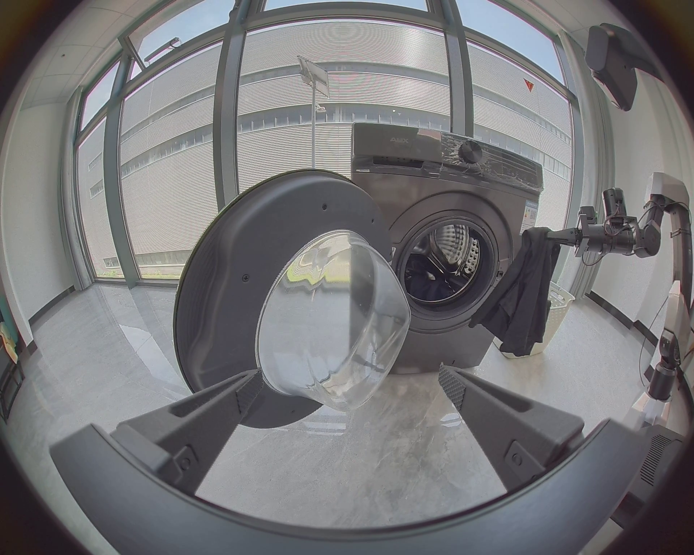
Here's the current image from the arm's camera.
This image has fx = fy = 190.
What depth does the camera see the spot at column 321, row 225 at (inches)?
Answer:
~9.3 in
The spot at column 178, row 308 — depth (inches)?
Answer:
~5.4 in
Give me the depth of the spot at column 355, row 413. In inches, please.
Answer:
~22.1 in
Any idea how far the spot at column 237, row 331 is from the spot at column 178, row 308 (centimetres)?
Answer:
~6.4 cm
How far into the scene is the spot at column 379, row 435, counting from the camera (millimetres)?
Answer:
~486 mm
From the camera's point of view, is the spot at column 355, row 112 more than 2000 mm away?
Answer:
no
